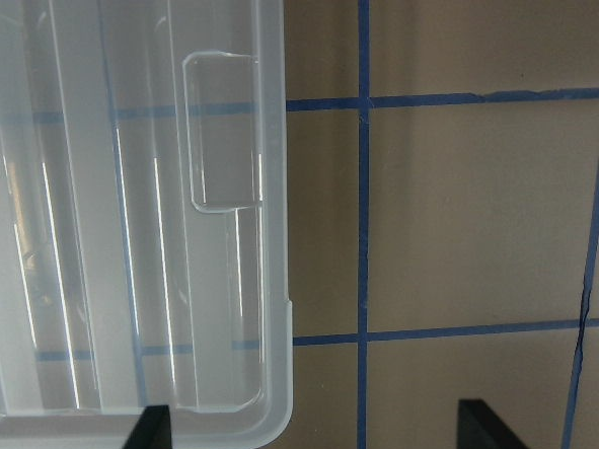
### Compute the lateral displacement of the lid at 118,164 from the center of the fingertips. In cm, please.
16.2 left

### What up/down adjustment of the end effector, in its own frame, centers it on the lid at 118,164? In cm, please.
10.0 up

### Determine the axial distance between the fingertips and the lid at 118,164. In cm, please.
29.6

